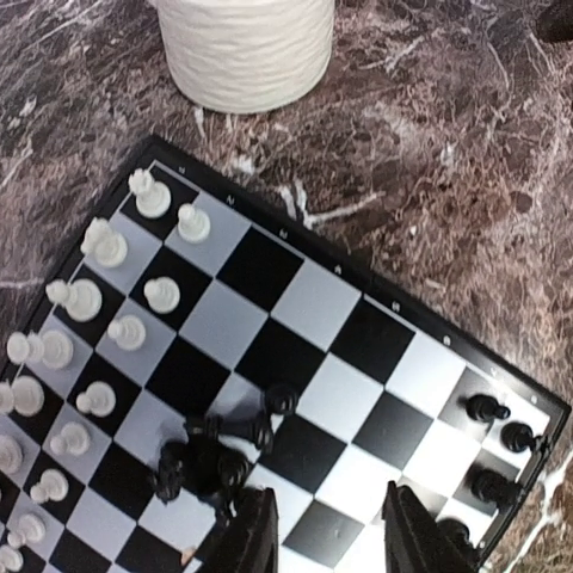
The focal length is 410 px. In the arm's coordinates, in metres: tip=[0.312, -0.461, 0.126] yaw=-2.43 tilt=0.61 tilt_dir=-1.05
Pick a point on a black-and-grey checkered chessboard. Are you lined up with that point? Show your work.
Black-and-grey checkered chessboard: pixel (275, 307)
Where the gripper would land if lowered vertically: (304, 439)
Error right in the picture ≈ -0.012 m
Error up in the picture ≈ 0.062 m
Picture right, in the arm's axes = (cos(yaw), sin(yaw)) = (cos(-2.43), sin(-2.43)) = (-0.757, -0.653)
Picture up, in the arm's axes = (-sin(yaw), cos(yaw)) = (0.653, -0.757)
Move = error right × picture right + error up × picture up = -0.012 × (-0.757, -0.653) + 0.062 × (0.653, -0.757) = (0.050, -0.039) m
New position = tip + move = (0.312, -0.461) + (0.050, -0.039) = (0.362, -0.500) m
Distance to move = √(0.050² + (-0.039)²) = 0.063 m
Lined up (within 0.02 m)? 0.063 ≥ 0.02, so no
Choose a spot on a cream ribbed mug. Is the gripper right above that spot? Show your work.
Cream ribbed mug: pixel (242, 56)
Where the gripper would land if lowered vertically: (304, 439)
Error right in the picture ≈ -0.029 m
Error up in the picture ≈ 0.176 m
Picture right, in the arm's axes = (cos(yaw), sin(yaw)) = (cos(-2.43), sin(-2.43)) = (-0.757, -0.653)
Picture up, in the arm's axes = (-sin(yaw), cos(yaw)) = (0.653, -0.757)
Move = error right × picture right + error up × picture up = -0.029 × (-0.757, -0.653) + 0.176 × (0.653, -0.757) = (0.137, -0.114) m
New position = tip + move = (0.312, -0.461) + (0.137, -0.114) = (0.449, -0.575) m
Distance to move = √(0.137² + (-0.114)²) = 0.178 m
Lined up (within 0.02 m)? 0.178 ≥ 0.02, so no
